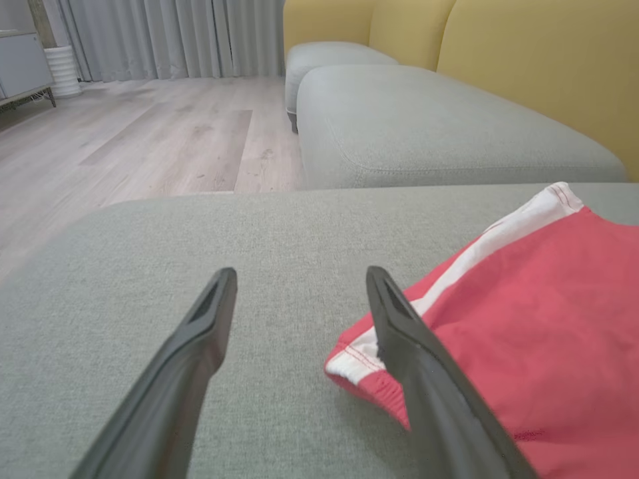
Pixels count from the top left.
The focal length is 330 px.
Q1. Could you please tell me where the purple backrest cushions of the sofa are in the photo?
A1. The sofa's backrest cushions are actually yellow rather than purple, and they are at the upper right.

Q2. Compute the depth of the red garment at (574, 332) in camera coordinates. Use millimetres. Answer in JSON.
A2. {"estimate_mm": 179}

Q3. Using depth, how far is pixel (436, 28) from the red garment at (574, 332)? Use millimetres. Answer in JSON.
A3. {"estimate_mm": 1633}

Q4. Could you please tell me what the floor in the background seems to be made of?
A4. The floor seems to be made of light wood or wood-look planks.

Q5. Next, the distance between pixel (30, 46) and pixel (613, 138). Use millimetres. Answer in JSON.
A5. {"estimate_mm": 2999}

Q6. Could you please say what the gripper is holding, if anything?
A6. Nothing; its jaws are open.

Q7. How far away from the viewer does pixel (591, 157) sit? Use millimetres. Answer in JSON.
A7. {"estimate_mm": 605}

